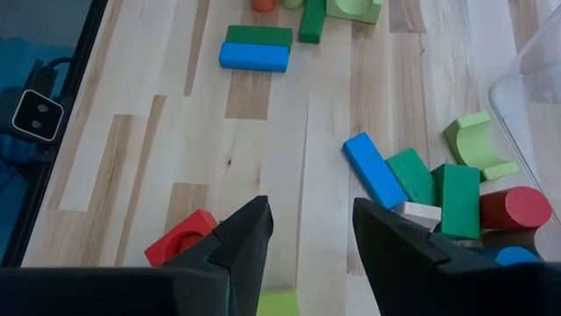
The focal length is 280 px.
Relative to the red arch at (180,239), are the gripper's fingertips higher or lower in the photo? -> higher
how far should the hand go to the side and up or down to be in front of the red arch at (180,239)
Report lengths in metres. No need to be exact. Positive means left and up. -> (+0.11, -0.10)
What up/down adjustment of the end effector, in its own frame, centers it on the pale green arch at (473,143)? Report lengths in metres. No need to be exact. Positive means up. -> -0.02
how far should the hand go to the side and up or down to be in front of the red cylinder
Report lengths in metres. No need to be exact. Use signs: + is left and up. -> (-0.15, -0.05)
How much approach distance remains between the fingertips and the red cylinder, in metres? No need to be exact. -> 0.08
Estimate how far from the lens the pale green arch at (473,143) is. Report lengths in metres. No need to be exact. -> 0.26
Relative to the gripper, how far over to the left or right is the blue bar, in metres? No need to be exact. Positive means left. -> -0.07
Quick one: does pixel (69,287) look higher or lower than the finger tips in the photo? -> lower
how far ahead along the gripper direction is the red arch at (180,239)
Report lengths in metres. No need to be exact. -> 0.11
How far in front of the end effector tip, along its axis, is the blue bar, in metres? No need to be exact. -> 0.15
